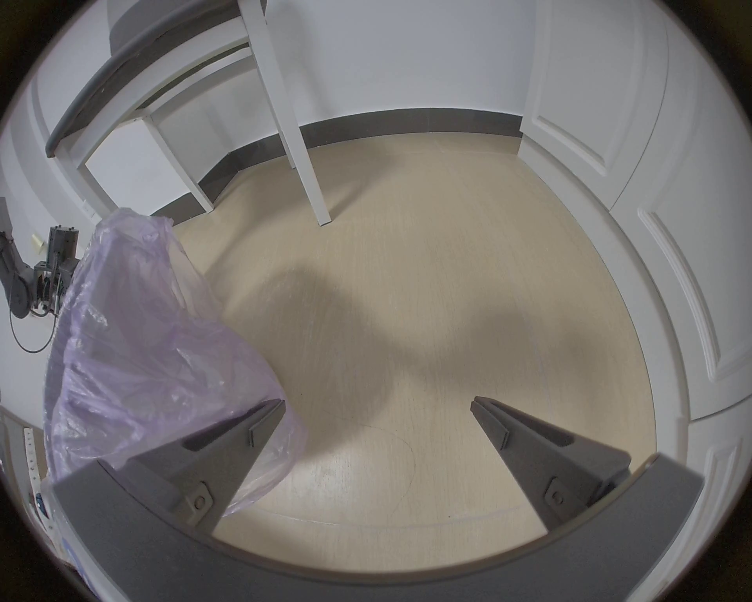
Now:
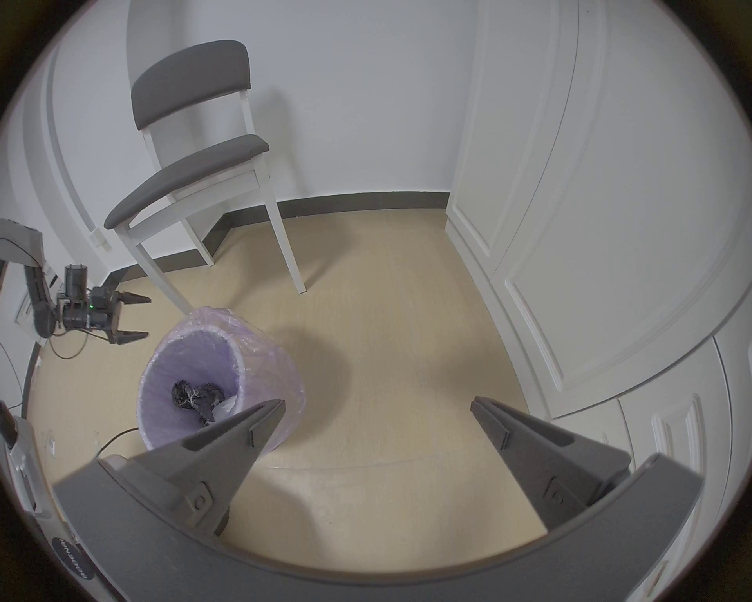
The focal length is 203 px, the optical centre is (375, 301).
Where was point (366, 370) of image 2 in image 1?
[443, 347]
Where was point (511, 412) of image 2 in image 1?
on the gripper
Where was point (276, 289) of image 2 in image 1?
[287, 222]
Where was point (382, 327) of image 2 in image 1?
[463, 270]
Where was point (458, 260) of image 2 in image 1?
[545, 189]
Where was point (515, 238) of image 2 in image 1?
[648, 147]
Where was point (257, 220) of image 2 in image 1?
[271, 155]
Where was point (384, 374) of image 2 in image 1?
[475, 353]
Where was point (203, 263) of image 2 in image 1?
[201, 211]
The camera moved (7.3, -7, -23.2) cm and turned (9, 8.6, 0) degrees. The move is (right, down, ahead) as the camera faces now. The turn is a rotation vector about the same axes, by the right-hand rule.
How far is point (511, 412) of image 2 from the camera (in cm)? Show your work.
Match in image 1: it moves with the camera, so can't triangulate
Depth ~ 6.6 cm
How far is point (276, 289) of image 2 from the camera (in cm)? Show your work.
Match in image 1: (287, 222)
Lens distortion: too large to triangulate
Depth ~ 64.2 cm
